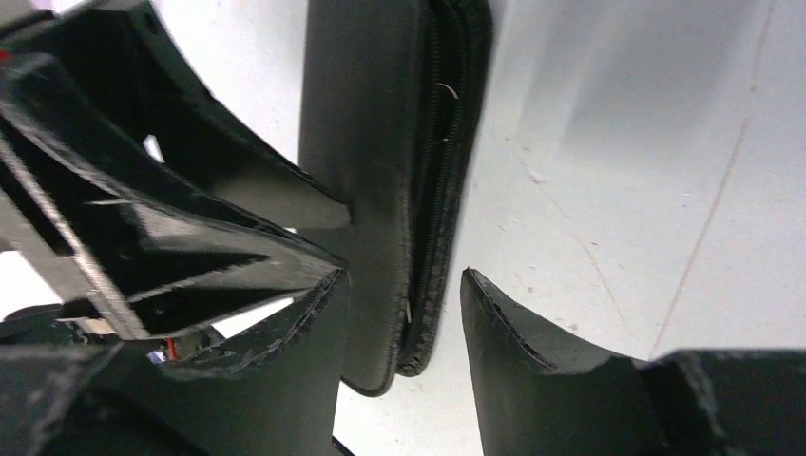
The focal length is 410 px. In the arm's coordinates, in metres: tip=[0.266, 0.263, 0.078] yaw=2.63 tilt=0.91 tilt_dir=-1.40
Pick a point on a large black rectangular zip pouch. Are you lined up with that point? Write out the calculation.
Large black rectangular zip pouch: at (395, 51)
Going straight down, the gripper lands at: (487, 242)
Offset right in the picture ≈ -0.028 m
Offset up in the picture ≈ 0.085 m
Picture right, in the arm's axes = (cos(yaw), sin(yaw)) = (cos(2.63), sin(2.63)) = (-0.872, 0.490)
Picture up, in the arm's axes = (-sin(yaw), cos(yaw)) = (-0.490, -0.872)
Move = offset right × picture right + offset up × picture up = -0.028 × (-0.872, 0.490) + 0.085 × (-0.490, -0.872) = (-0.017, -0.088) m
Target = tip + move = (0.266, 0.263) + (-0.017, -0.088) = (0.249, 0.175) m
Length of the move = √((-0.017)² + (-0.088)²) = 0.090 m
Lined up (within 0.02 m)? 0.090 ≥ 0.02, so no
